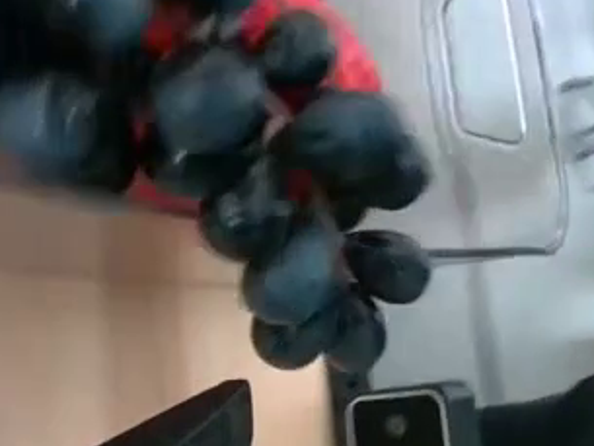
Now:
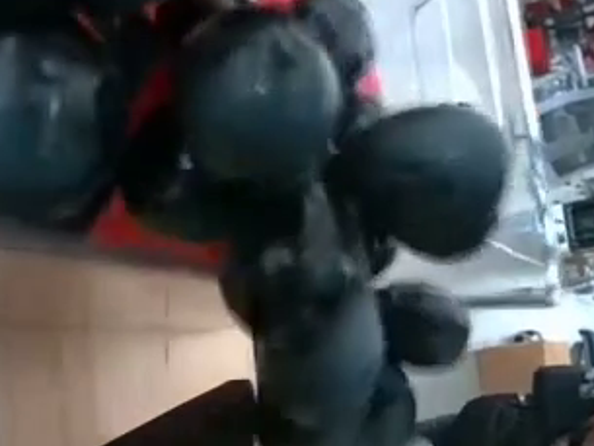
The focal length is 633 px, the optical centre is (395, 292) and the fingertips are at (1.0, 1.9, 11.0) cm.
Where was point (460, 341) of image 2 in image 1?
[425, 282]
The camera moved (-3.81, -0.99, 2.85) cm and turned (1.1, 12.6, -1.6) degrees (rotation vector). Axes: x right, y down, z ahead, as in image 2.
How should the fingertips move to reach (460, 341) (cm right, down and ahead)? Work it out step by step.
Match in image 1: (425, 282)
Lens distortion: small
With the camera's turn undone = (425, 282) rotated by (-1.1, -12.6, 1.6) degrees = (285, 293)
Shift in x = 285 - 460 = -175 px
Pixels from centre = 285 - 395 = -110 px
Depth = (focal length * move right - pixels from centre * move ahead) / shift = (633 * (-3.81) - (-110) * 2.85) / (-175) = (-2411.73 - (-313.5)) / (-175) = -2098.23 / (-175) = 12.0 cm
Right of the camera = (x - centre x) * depth / focal length = (460 - 395) * 12.0 / 633 = 1.2 cm
Down from the camera = (y - centre y) * depth / focal length = (341 - 292) * 12.0 / 633 = 0.9 cm
From the fingertips = (right, down, depth) - fingertips = (1.2, 0.9, 12.0) - (1.0, 1.9, 11.0) = (0.2, -1.0, 1.0) cm
Would the fingertips close on that exact spot? maybe
